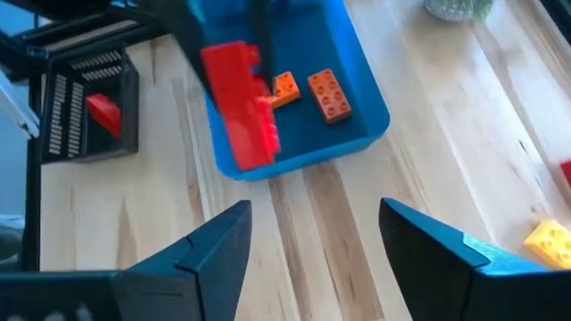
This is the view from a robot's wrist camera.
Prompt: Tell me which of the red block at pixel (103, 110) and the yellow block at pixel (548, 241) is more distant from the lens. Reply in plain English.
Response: Between the red block at pixel (103, 110) and the yellow block at pixel (548, 241), the more distant from the lens is the red block.

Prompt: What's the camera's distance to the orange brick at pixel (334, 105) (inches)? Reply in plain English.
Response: The photo places the orange brick at pixel (334, 105) at a depth of 13.9 in.

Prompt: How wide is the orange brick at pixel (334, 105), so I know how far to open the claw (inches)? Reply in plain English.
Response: A gripper closing on the orange brick at pixel (334, 105) needs an opening of about 1.3 in.

